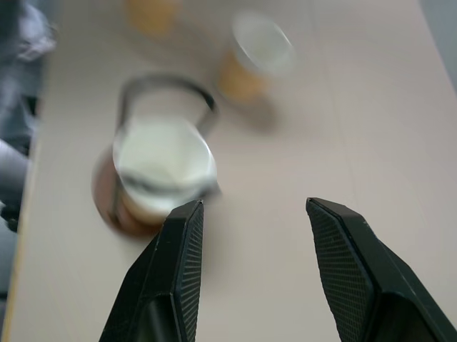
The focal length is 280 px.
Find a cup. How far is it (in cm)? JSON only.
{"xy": [248, 53], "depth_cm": 29.8}
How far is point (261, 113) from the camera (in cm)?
38.6
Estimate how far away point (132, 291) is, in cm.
6.3
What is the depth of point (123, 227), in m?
0.26
